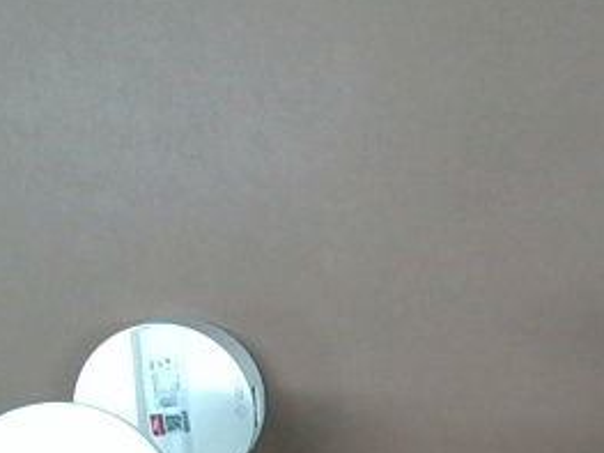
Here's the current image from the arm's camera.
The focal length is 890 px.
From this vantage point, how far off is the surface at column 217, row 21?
604 mm.

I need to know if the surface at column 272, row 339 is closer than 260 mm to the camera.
No.

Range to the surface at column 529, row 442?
580 mm.

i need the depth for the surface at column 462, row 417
586 mm.

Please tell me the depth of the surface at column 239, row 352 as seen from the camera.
591 mm.

